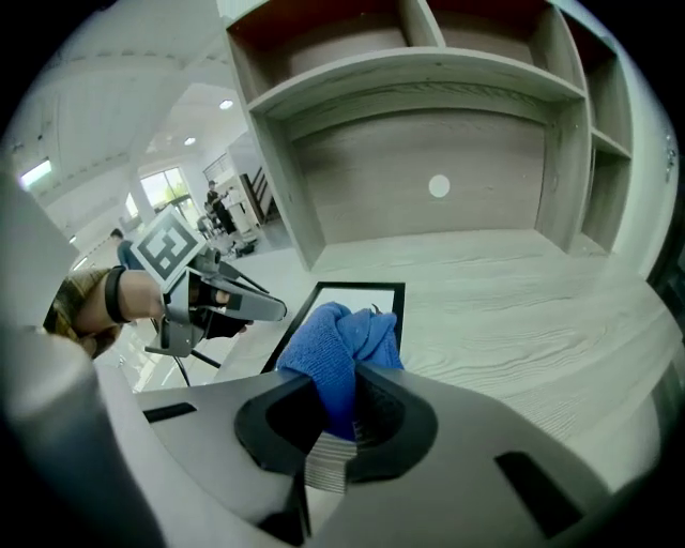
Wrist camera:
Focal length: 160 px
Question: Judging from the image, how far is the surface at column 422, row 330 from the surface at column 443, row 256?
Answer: About 178 mm.

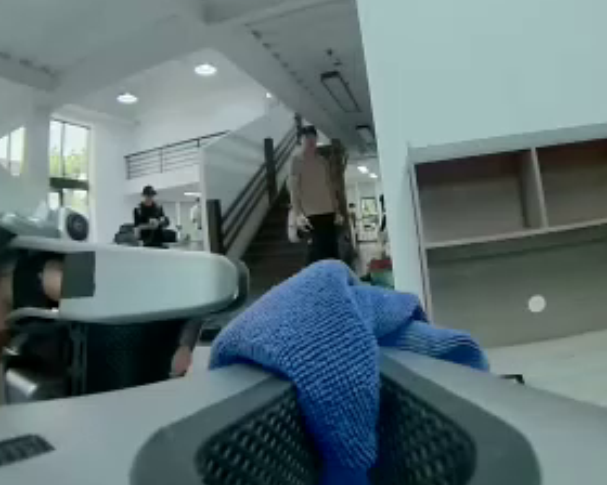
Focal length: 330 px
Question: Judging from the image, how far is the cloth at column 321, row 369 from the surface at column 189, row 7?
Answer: About 2608 mm.

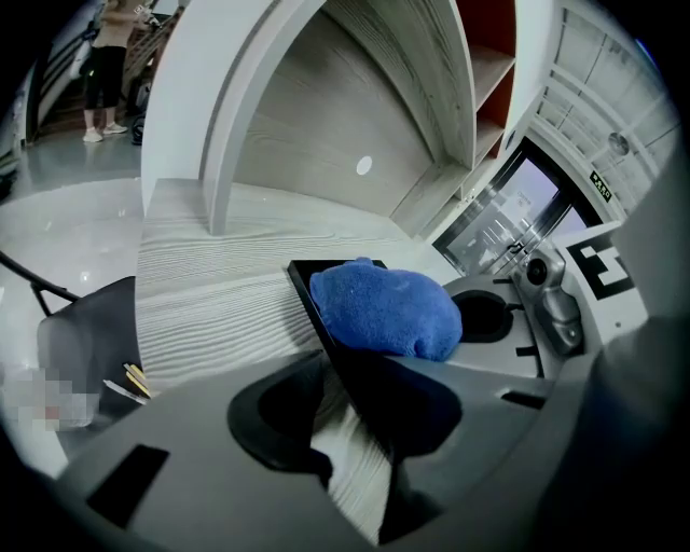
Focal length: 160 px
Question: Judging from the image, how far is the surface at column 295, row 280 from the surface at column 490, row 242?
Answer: About 2714 mm.

